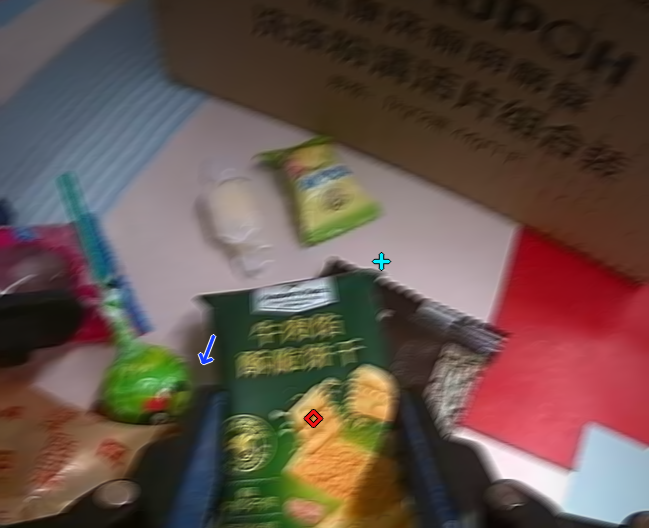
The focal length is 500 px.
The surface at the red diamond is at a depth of 4 inches.
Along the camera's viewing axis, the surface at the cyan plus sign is 7 inches out.
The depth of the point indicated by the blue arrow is 6 inches.
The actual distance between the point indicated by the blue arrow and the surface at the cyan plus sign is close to 3 inches.
